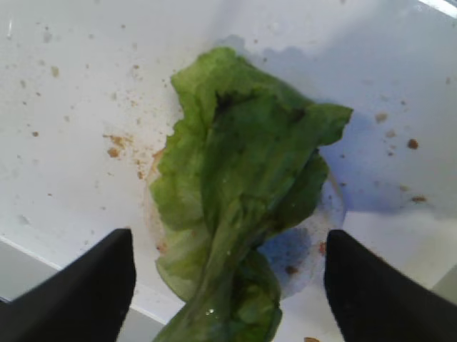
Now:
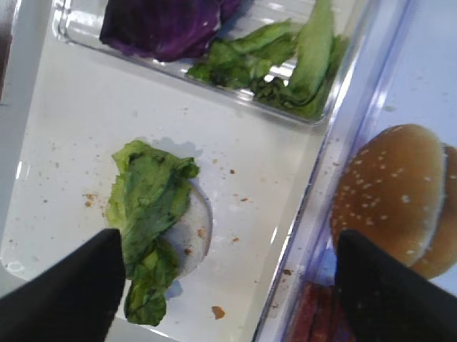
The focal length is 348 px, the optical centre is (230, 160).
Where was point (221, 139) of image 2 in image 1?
[412, 73]
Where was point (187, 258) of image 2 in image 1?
[289, 280]
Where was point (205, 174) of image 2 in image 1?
[353, 139]
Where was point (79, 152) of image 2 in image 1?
[99, 53]
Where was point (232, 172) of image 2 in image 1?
[412, 144]
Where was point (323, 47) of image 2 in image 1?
out of view
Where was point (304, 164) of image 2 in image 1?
out of view
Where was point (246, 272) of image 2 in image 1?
hidden
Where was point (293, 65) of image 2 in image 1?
out of view
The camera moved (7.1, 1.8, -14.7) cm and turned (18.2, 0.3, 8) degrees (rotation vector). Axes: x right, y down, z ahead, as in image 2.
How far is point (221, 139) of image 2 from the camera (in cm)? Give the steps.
Match in image 1: (412, 73)
Lens distortion: small
With the camera's turn undone = (412, 73) rotated by (-18.2, -0.3, -8) degrees = (397, 162)
Shift in x = 397 − 221 = 176 px
Pixels from centre = 397 − 230 = 167 px
Depth = (focal length × move right − pixels from centre × move ahead) / shift = (348 × 7.1 − 167 × (-14.7)) / 176 = (2470.8 − (-2454.9)) / 176 = 4925.7 / 176 = 28.0 cm
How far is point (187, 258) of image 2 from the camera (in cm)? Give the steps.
Match in image 1: (289, 280)
Lens distortion: small
With the camera's turn undone = (289, 280) rotated by (-18.2, -0.3, -8) degrees = (325, 412)
Shift in y = 412 − 258 = 154 px
Pixels from centre = 412 − 160 = 252 px
Depth = (focal length × move down − pixels from centre × move ahead) / shift = (348 × 1.8 − 252 × (-14.7)) / 154 = (626.4 − (-3704.4)) / 154 = 4330.8 / 154 = 28.1 cm
